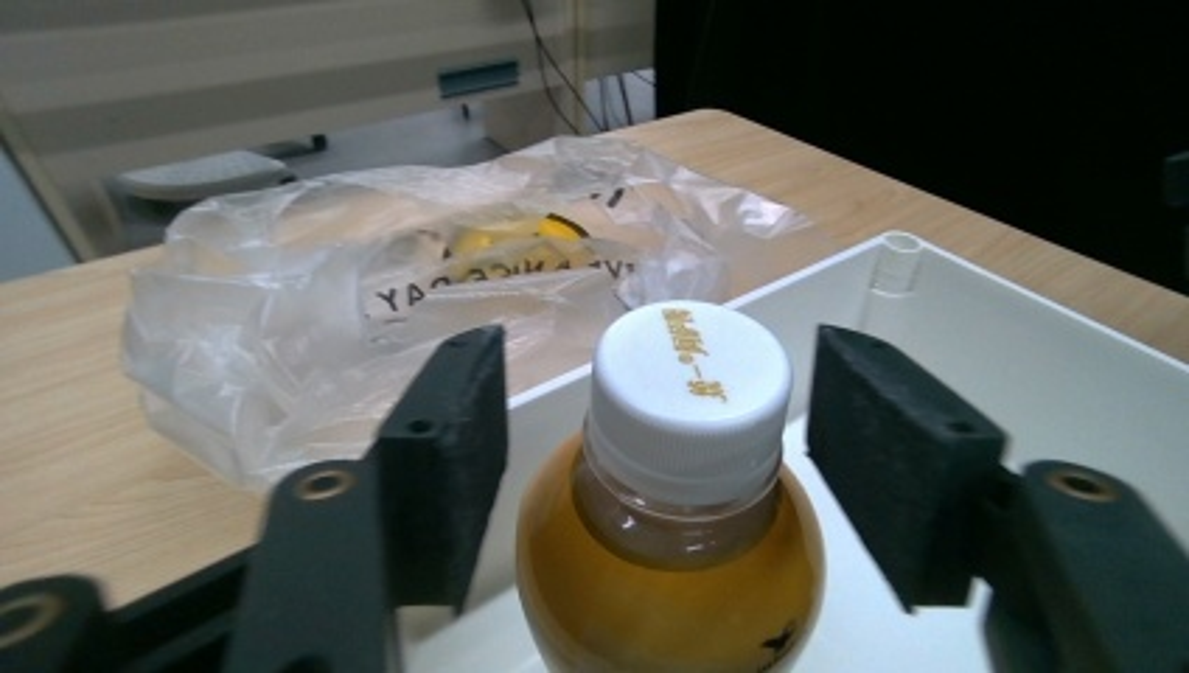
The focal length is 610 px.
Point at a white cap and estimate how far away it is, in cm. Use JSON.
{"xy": [691, 382], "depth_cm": 7.4}
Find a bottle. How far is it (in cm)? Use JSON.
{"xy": [671, 570], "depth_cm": 8.0}
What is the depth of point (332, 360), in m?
0.26
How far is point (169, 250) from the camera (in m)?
0.26
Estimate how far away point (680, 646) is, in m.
0.08
